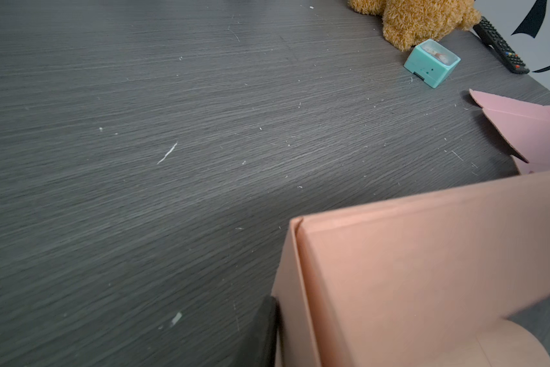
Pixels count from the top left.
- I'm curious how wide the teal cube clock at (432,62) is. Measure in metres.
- Roughly 0.061 m.
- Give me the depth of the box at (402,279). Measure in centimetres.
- 5.9 cm.
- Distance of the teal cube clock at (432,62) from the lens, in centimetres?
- That's 31.6 cm.
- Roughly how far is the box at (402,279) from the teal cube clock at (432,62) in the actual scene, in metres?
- Around 0.362 m, point to point.
